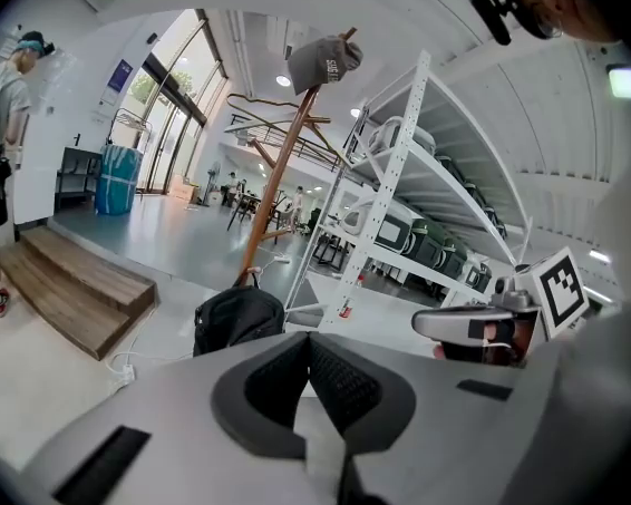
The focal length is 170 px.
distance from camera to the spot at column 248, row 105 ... 455 centimeters.
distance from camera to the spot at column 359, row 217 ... 77 centimeters.
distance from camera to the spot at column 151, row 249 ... 116 centimeters.
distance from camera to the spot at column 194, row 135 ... 376 centimeters.
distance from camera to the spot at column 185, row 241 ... 167 centimeters.
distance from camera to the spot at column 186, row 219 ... 247 centimeters.
